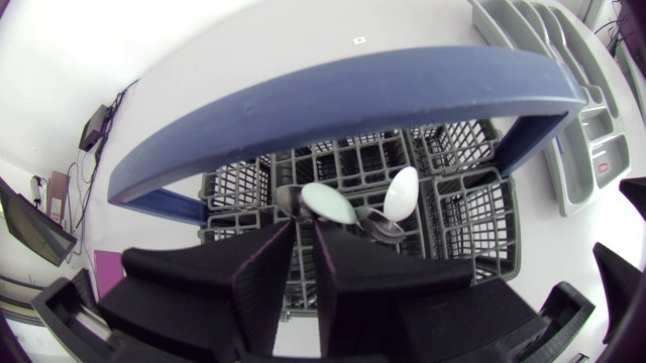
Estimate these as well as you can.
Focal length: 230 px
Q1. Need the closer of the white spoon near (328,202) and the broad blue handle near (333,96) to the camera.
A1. That would be the broad blue handle.

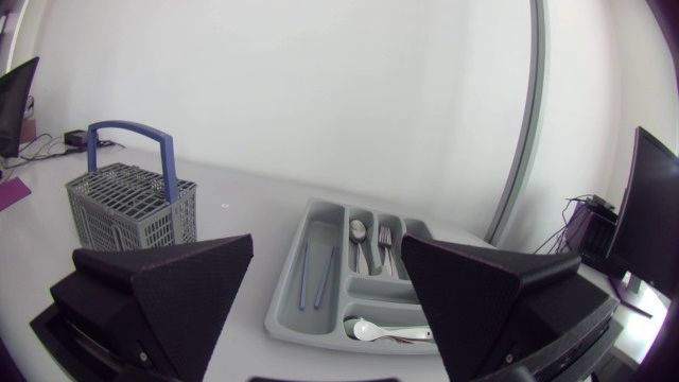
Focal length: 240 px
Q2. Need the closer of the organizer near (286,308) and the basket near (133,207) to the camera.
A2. That would be the basket.

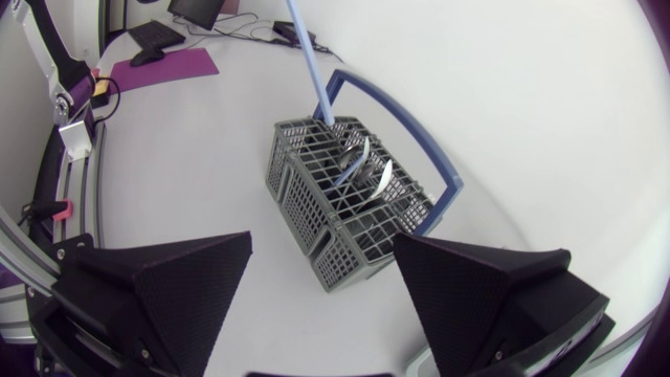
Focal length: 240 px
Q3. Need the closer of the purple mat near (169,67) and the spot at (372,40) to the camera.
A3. That would be the purple mat near (169,67).

